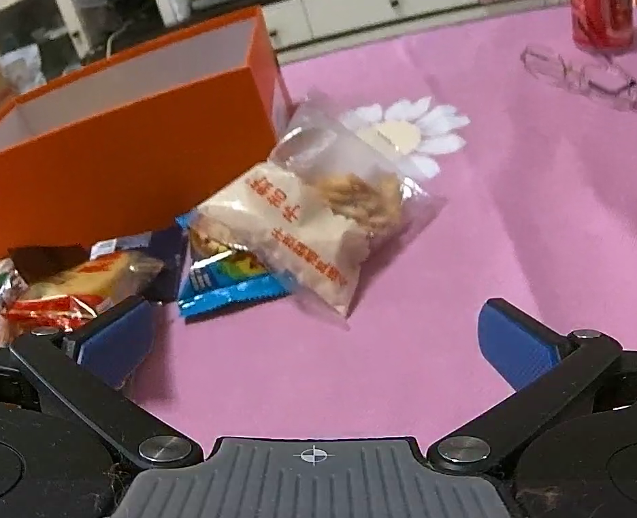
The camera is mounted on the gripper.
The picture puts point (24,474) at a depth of 5.2 cm.
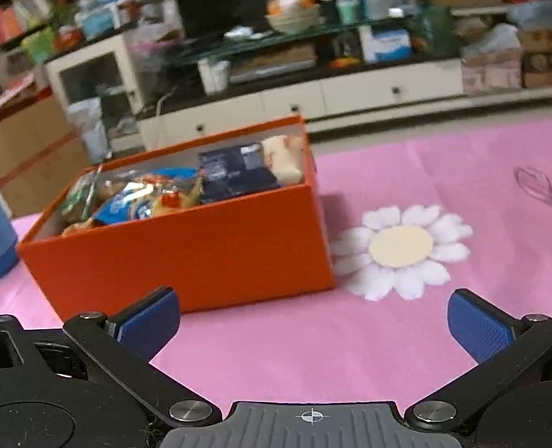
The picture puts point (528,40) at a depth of 129.7 cm.
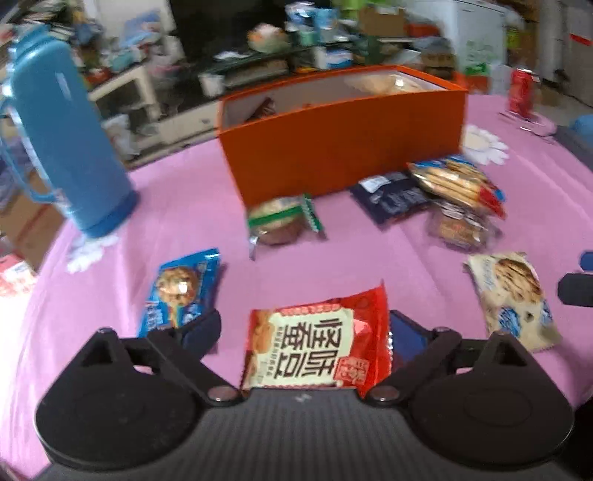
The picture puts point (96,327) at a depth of 22.4 cm.
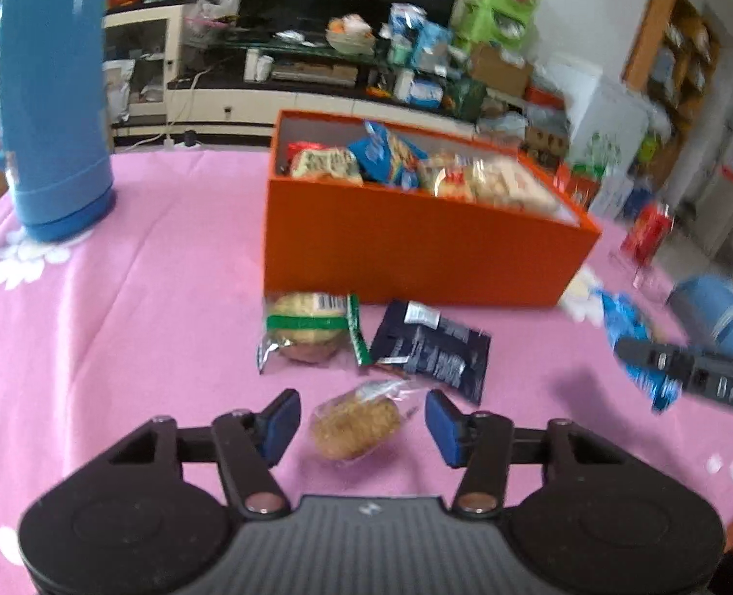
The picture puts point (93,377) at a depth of 18.7 cm.
